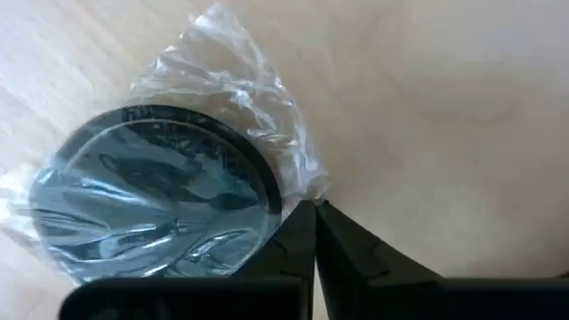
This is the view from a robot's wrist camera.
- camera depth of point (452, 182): 9.7 cm.
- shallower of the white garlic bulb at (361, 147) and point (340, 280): Not visible.
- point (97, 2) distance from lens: 9.0 cm.
